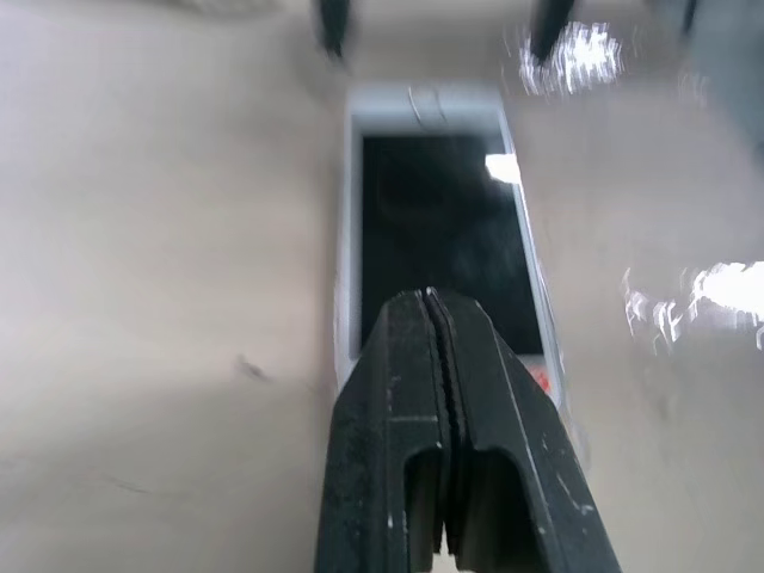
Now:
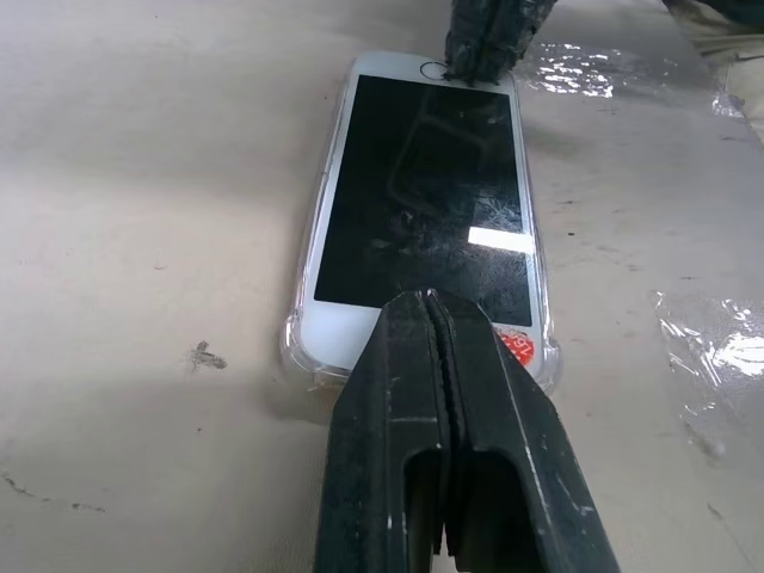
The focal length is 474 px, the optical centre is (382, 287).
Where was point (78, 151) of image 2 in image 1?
[113, 202]
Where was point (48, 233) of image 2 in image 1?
[103, 281]
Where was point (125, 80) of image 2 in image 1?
[142, 129]
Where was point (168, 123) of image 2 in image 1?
[186, 166]
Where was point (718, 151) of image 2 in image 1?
[686, 128]
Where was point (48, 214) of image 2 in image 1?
[99, 264]
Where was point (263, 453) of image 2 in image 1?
[305, 447]
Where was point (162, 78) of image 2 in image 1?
[173, 122]
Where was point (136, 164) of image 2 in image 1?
[164, 208]
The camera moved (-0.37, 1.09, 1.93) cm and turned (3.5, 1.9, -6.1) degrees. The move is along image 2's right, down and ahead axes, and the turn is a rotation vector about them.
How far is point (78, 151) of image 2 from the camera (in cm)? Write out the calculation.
Same point in image 1: (113, 202)
Lens distortion: small
Corrected for the turn = (113, 202) rotated by (-3.5, -1.9, 6.1) degrees = (104, 201)
Disparity in y = 201 - 151 = 50 px
Pixels from centre = 201 - 287 = -86 px
Depth = (focal length * move down - pixels from centre * move ahead) / disparity = (474 * 1.09 - (-86) * 1.93) / 50 = (516.66 - (-165.98)) / 50 = 682.64 / 50 = 13.7 cm
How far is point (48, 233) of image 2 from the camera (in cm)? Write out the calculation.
Same point in image 1: (103, 281)
Lens distortion: small
Corrected for the turn = (103, 281) rotated by (-3.5, -1.9, 6.1) degrees = (82, 279)
Disparity in y = 279 - 233 = 46 px
Pixels from centre = 279 - 287 = -8 px
Depth = (focal length * move down - pixels from centre * move ahead) / disparity = (474 * 1.09 - (-8) * 1.93) / 46 = (516.66 - (-15.44)) / 46 = 532.1 / 46 = 11.6 cm
